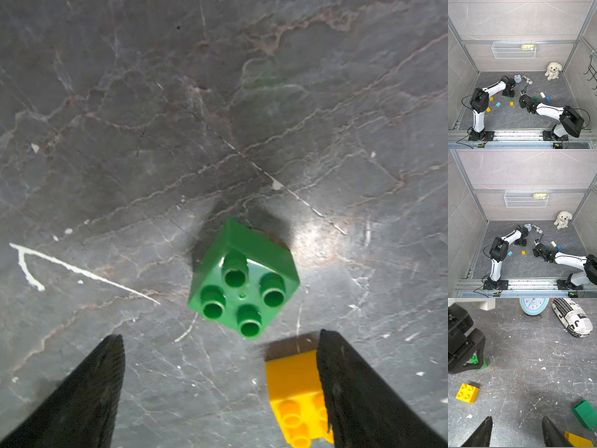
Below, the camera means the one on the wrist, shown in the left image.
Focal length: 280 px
Q: I want to know the distance between the gripper fingertips and the small green brick near (245, 279). I need it in m.
A: Around 0.024 meters.
